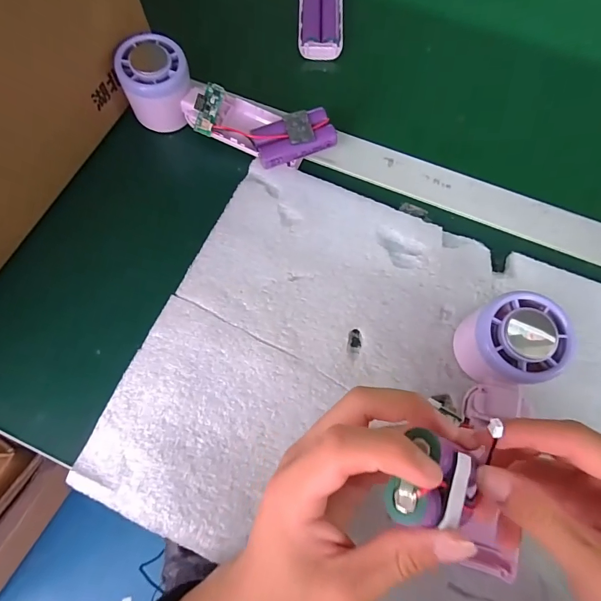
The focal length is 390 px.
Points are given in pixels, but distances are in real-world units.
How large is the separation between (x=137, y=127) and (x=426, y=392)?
344 millimetres

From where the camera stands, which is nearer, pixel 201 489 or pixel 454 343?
pixel 201 489

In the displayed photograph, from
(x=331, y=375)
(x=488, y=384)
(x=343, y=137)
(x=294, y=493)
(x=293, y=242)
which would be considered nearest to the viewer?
(x=294, y=493)

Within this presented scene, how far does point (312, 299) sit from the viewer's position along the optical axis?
0.299m

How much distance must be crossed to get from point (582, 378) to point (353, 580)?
8.81 inches

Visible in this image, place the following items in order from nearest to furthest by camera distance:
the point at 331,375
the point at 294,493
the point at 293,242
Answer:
1. the point at 294,493
2. the point at 331,375
3. the point at 293,242

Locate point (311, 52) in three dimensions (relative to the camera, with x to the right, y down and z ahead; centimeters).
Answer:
(1.1, -24.8, 39.3)

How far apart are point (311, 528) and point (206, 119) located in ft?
1.011

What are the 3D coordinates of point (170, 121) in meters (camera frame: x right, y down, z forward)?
(-0.115, -0.158, 0.347)

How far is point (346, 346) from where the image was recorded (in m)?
0.289

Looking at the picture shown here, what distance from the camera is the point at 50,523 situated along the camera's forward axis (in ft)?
2.893

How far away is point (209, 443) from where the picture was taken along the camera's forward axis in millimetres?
267

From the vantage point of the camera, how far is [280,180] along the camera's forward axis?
332 mm

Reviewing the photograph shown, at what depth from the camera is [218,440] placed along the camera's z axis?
0.877ft

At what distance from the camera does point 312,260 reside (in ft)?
1.015

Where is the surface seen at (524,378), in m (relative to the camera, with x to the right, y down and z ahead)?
(0.132, 0.046, 0.231)

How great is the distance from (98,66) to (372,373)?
32.5cm

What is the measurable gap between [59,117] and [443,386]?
0.355 metres

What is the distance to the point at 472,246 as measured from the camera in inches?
12.40

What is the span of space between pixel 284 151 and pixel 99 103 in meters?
0.163

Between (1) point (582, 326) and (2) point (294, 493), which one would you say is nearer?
(2) point (294, 493)

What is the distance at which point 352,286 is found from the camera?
11.96 inches

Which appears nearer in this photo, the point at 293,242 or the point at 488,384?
the point at 488,384
